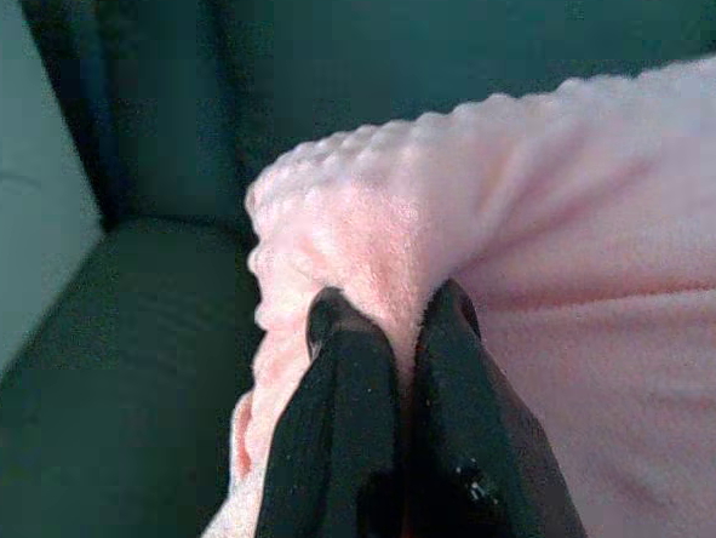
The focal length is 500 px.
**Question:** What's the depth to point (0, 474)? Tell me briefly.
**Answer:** Around 32.1 centimetres.

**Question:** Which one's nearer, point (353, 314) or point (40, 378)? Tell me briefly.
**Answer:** Point (353, 314).

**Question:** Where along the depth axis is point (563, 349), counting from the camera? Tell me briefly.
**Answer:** 10.4 centimetres from the camera.

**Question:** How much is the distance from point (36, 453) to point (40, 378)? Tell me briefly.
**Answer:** Estimated: 6.9 centimetres.

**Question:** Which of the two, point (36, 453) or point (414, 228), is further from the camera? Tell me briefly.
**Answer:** Looks like point (36, 453).

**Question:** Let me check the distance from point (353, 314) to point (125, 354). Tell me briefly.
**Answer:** Straight line: 40.1 centimetres.

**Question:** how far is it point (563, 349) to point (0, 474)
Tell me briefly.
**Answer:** Close to 37.3 centimetres.

